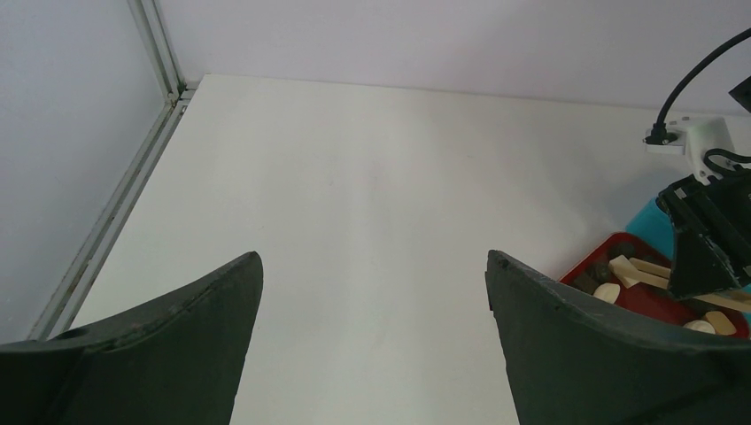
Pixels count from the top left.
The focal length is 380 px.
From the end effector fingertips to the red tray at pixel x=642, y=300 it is 0.44 m.
